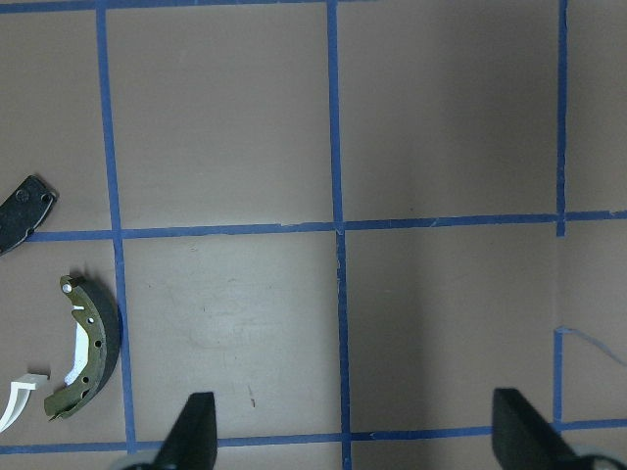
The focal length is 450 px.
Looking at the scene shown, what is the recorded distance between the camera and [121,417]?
50.4 cm

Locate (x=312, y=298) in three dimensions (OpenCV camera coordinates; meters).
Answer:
(-0.004, 0.067, 0.497)

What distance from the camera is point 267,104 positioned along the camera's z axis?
1.569 ft

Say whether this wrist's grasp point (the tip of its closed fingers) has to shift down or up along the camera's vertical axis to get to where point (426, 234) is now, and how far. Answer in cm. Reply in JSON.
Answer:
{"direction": "up", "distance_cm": 6.0}

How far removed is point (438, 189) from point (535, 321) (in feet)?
0.605

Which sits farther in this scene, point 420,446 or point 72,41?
point 420,446

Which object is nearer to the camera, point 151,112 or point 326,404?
point 151,112

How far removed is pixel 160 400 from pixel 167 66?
0.362 meters

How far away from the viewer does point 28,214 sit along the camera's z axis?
1.549ft

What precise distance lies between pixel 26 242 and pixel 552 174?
0.570m

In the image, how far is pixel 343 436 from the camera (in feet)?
1.677

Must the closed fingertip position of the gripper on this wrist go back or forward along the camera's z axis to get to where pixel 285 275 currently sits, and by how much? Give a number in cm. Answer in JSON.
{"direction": "forward", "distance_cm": 33.4}

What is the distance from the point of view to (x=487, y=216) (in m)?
0.494

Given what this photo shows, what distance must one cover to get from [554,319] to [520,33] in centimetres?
31.2

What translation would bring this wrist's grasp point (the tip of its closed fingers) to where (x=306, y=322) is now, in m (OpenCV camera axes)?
(-0.023, 0.037, 0.339)

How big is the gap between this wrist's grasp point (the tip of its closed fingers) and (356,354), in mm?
353

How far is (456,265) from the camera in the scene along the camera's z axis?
0.497m

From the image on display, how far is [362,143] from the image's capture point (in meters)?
0.484

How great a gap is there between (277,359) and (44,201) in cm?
29.9

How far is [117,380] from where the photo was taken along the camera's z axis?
501 millimetres

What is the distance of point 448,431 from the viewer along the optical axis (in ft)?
1.682

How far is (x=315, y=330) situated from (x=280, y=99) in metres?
0.252

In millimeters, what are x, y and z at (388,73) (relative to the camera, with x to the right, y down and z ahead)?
(76, -172, 478)

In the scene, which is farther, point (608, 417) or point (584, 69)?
point (608, 417)

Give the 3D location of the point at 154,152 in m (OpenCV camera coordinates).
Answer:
(-0.171, -0.089, 0.480)
